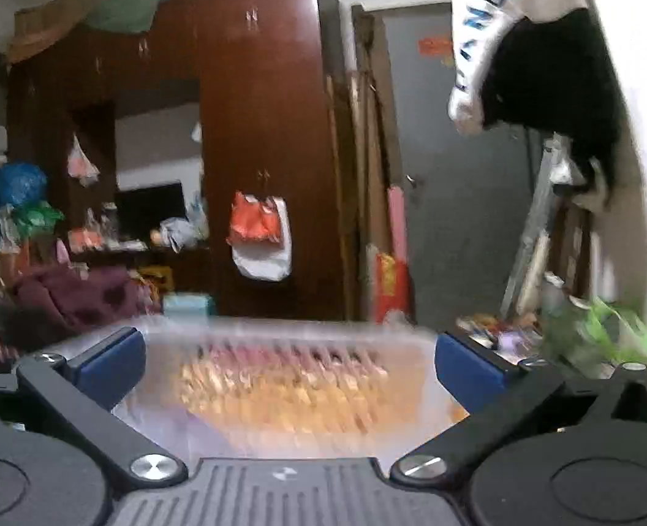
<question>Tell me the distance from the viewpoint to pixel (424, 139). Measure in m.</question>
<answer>2.542 m</answer>
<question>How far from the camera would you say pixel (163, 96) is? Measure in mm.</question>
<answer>2794 mm</answer>
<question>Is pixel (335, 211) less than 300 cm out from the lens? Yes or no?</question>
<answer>yes</answer>
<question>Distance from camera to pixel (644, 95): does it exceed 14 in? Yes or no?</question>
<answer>yes</answer>
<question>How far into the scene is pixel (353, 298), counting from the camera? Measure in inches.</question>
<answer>101.0 in</answer>
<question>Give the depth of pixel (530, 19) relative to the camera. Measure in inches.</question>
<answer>40.1 in</answer>
